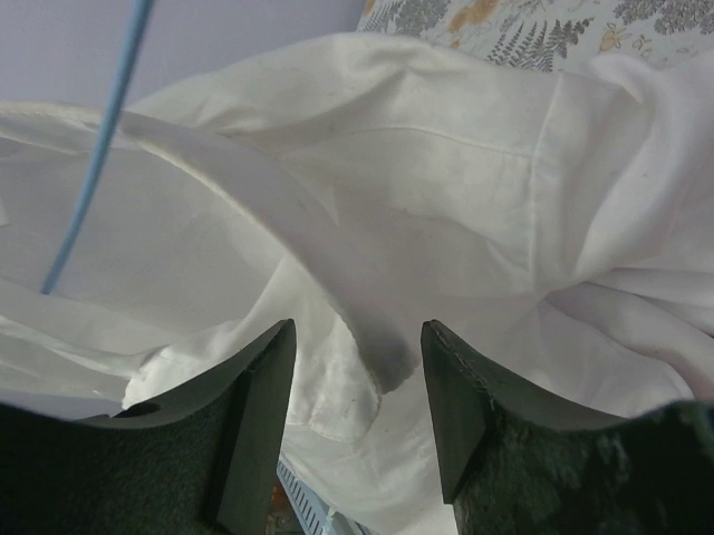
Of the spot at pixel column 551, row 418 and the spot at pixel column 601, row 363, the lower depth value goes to the spot at pixel column 551, row 418.
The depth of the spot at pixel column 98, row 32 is 25.8 in.
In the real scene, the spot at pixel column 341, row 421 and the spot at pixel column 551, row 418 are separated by 3.9 in, point to point.
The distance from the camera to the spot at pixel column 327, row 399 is 6.0 in.
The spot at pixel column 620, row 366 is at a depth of 9.0 in.
